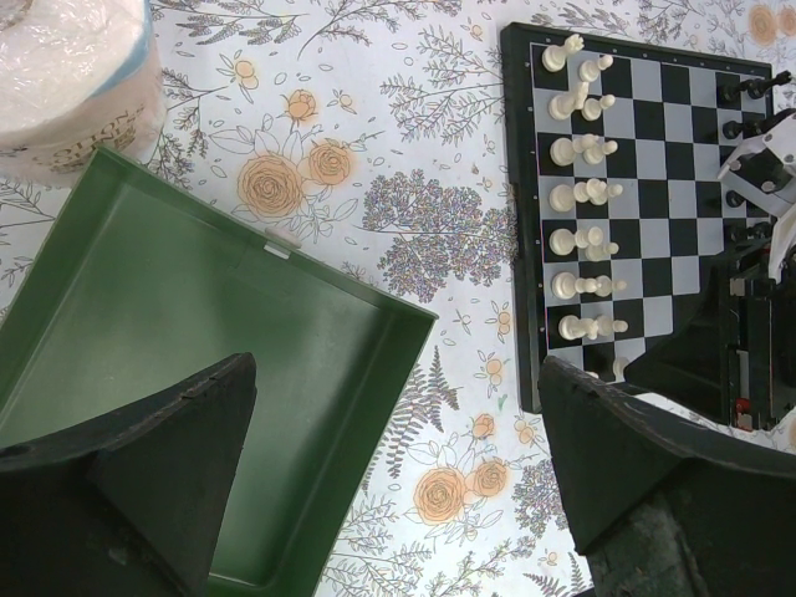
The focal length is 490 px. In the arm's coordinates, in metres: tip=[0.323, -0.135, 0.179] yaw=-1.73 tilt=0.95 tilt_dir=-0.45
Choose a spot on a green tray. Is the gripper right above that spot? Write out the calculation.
Green tray: pixel (147, 286)
Where the gripper would land: (299, 340)
Error right in the image ≈ -0.086 m
Error up in the image ≈ 0.031 m
Image right, in the arm's axes = (cos(yaw), sin(yaw)) = (cos(-1.73), sin(-1.73)) = (-0.159, -0.987)
Image up, in the arm's axes = (-sin(yaw), cos(yaw)) = (0.987, -0.159)
Move = error right × image right + error up × image up = -0.086 × (-0.159, -0.987) + 0.031 × (0.987, -0.159) = (0.044, 0.080) m
Goal = tip + move = (0.323, -0.135) + (0.044, 0.080) = (0.367, -0.055) m
Length of the move = √(0.044² + 0.080²) = 0.091 m
Lined up (within 0.02 m)? 0.091 ≥ 0.02, so no
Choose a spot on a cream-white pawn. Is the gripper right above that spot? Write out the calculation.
Cream-white pawn: pixel (554, 56)
Where the gripper would land: (299, 340)
Error right in the image ≈ 0.173 m
Error up in the image ≈ 0.203 m
Image right, in the arm's axes = (cos(yaw), sin(yaw)) = (cos(-1.73), sin(-1.73)) = (-0.159, -0.987)
Image up, in the arm's axes = (-sin(yaw), cos(yaw)) = (0.987, -0.159)
Move = error right × image right + error up × image up = 0.173 × (-0.159, -0.987) + 0.203 × (0.987, -0.159) = (0.173, -0.203) m
Goal = tip + move = (0.323, -0.135) + (0.173, -0.203) = (0.496, -0.338) m
Length of the move = √(0.173² + (-0.203)²) = 0.267 m
Lined up (within 0.02 m)? 0.267 ≥ 0.02, so no
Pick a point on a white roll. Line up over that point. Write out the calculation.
White roll: pixel (81, 87)
Where the gripper would land: (299, 340)
Error right in the image ≈ -0.097 m
Error up in the image ≈ 0.096 m
Image right, in the arm's axes = (cos(yaw), sin(yaw)) = (cos(-1.73), sin(-1.73)) = (-0.159, -0.987)
Image up, in the arm's axes = (-sin(yaw), cos(yaw)) = (0.987, -0.159)
Move = error right × image right + error up × image up = -0.097 × (-0.159, -0.987) + 0.096 × (0.987, -0.159) = (0.110, 0.080) m
Goal = tip + move = (0.323, -0.135) + (0.110, 0.080) = (0.433, -0.055) m
Length of the move = √(0.110² + 0.080²) = 0.136 m
Lined up before moving (within 0.02 m)? 0.136 ≥ 0.02, so no
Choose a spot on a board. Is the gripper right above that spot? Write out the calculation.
Board: pixel (669, 217)
Where the gripper would land: (299, 340)
Error right in the image ≈ 0.297 m
Error up in the image ≈ 0.099 m
Image right, in the arm's axes = (cos(yaw), sin(yaw)) = (cos(-1.73), sin(-1.73)) = (-0.159, -0.987)
Image up, in the arm's axes = (-sin(yaw), cos(yaw)) = (0.987, -0.159)
Move = error right × image right + error up × image up = 0.297 × (-0.159, -0.987) + 0.099 × (0.987, -0.159) = (0.050, -0.309) m
Goal = tip + move = (0.323, -0.135) + (0.050, -0.309) = (0.373, -0.444) m
Length of the move = √(0.050² + (-0.309)²) = 0.313 m
Lined up (within 0.02 m)? 0.313 ≥ 0.02, so no
